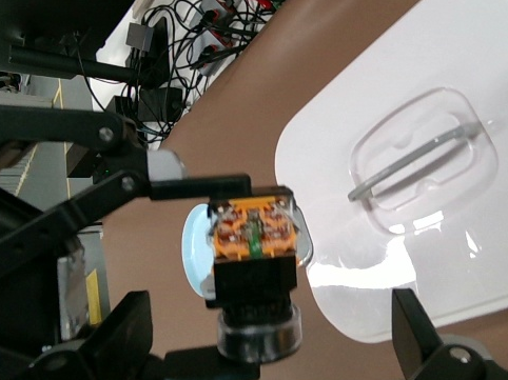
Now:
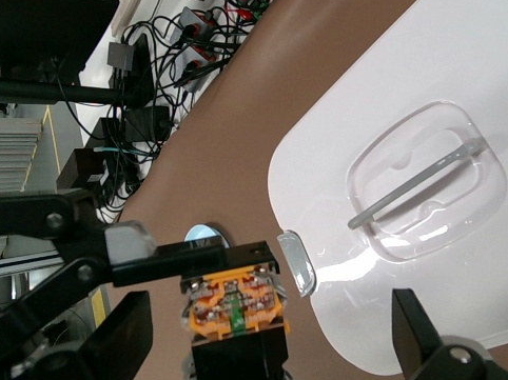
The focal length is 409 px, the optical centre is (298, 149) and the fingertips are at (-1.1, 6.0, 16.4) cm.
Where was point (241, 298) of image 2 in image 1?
[261, 225]
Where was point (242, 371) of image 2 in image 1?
[256, 290]
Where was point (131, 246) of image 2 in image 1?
[168, 169]
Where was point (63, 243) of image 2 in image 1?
[110, 157]
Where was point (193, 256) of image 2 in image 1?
[222, 181]
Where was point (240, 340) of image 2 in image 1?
[257, 263]
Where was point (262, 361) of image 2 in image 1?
[274, 284]
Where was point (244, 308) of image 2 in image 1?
[263, 234]
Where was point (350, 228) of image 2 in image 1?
[349, 201]
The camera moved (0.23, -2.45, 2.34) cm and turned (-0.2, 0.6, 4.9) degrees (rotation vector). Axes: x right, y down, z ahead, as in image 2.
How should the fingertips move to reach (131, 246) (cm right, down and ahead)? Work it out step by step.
Same point in image 1: (168, 169)
Lens distortion: small
Without the rotation = (168, 169) rotated by (0.2, -0.6, -4.9) degrees = (165, 179)
Parallax in y = 179 - 246 = -67 px
Pixels from centre = 179 - 149 = 30 px
Depth = (focal length · move down - pixels from centre · move ahead) / parallax = (409 · (-2.45) - 30 · 2.34) / (-67) = (-1002.05 - 70.2) / (-67) = -1072.25 / (-67) = 16.0 cm
Right of the camera = (x - centre x) · depth / focal length = (131 - 298) · 16.0 / 409 = -6.5 cm
Down from the camera = (y - centre y) · depth / focal length = (246 - 149) · 16.0 / 409 = 3.8 cm
From the fingertips = (right, down, depth) - fingertips = (-6.5, 3.8, 16.0) - (-1.1, 6.0, 16.4) = (-5.4, -2.2, -0.4) cm
Between the fingers? no
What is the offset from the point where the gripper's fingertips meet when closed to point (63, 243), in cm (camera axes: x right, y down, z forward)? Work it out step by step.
Same point in image 1: (110, 157)
Lens distortion: small
Without the rotation = (110, 157) rotated by (0.2, -0.6, -4.9) degrees = (106, 172)
Parallax in y = 172 - 243 = -71 px
Pixels from centre = 172 - 149 = 23 px
Depth = (focal length · move down - pixels from centre · move ahead) / parallax = (409 · (-2.45) - 23 · 2.34) / (-71) = (-1002.05 - 53.82) / (-71) = -1055.87 / (-71) = 14.9 cm
Right of the camera = (x - centre x) · depth / focal length = (63 - 298) · 14.9 / 409 = -8.6 cm
Down from the camera = (y - centre y) · depth / focal length = (243 - 149) · 14.9 / 409 = 3.4 cm
From the fingertips = (right, down, depth) - fingertips = (-8.6, 3.4, 14.9) - (-1.1, 6.0, 16.4) = (-7.5, -2.6, -1.5) cm
Between the fingers? no
